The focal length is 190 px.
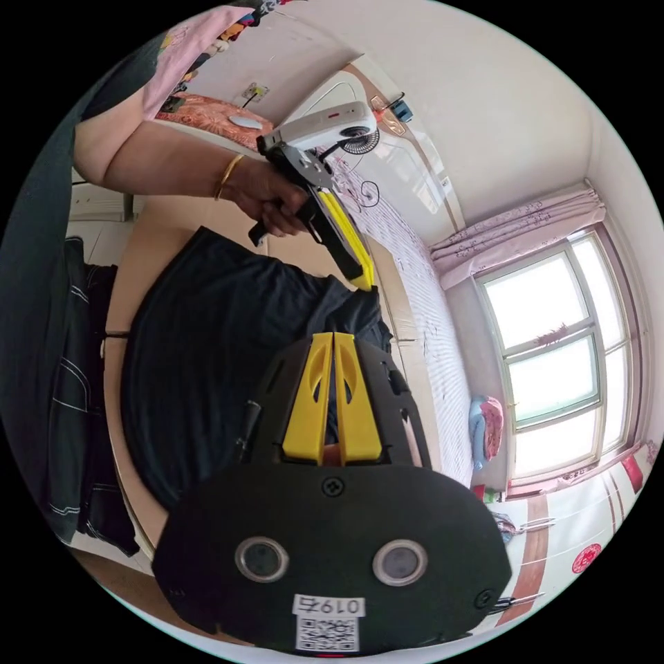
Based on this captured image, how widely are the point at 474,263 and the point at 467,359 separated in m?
1.352

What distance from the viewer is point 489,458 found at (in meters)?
1.620

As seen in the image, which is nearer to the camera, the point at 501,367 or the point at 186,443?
the point at 186,443

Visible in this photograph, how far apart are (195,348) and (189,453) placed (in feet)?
0.557

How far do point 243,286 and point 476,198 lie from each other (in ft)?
9.453

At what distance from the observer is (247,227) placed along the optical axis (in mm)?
423

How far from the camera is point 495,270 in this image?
229.5cm

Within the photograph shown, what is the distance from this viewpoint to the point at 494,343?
2.209m

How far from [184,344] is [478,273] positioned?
3.539 m

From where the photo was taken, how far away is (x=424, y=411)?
2.914 ft

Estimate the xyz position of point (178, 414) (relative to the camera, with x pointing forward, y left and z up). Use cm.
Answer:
(22.6, 23.8, -11.8)

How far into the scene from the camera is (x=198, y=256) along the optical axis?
1.017 ft

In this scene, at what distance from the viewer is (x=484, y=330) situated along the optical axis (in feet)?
7.504

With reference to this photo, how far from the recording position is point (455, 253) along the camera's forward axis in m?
2.328

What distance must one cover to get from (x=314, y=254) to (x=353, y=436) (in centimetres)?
61.0

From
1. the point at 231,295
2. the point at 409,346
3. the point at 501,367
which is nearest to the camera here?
the point at 231,295

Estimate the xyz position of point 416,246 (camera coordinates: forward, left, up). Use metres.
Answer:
(2.009, -0.979, 1.059)

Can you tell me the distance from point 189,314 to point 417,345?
1072 mm

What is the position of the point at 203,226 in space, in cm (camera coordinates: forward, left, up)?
(32.4, 28.1, 23.9)

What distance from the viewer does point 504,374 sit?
84.49 inches

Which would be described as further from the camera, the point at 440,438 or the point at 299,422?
the point at 440,438

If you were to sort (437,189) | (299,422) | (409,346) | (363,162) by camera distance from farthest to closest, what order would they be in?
(437,189), (363,162), (409,346), (299,422)

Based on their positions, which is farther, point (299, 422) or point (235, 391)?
point (235, 391)
